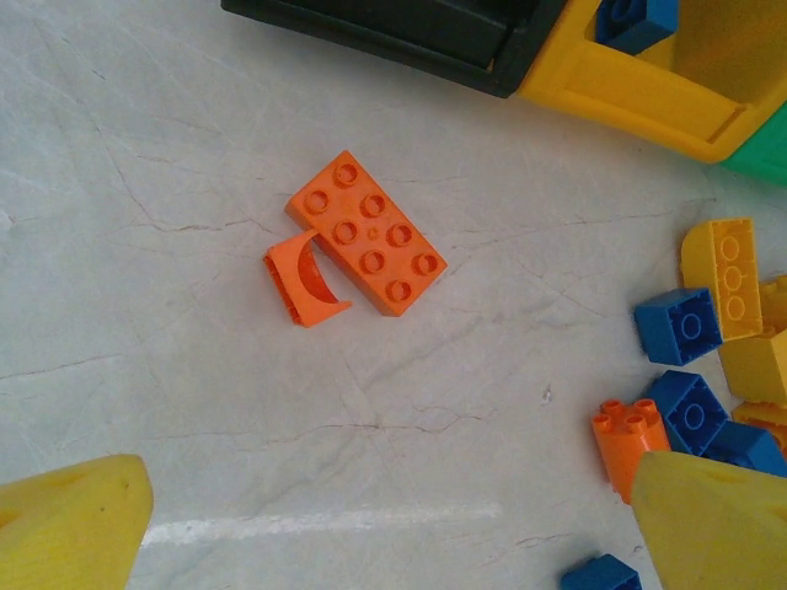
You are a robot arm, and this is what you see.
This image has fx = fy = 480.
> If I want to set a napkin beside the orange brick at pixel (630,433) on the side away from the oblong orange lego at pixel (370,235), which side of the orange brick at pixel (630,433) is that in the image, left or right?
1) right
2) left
1
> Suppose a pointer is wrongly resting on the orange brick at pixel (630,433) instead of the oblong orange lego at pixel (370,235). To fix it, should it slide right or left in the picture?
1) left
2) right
1
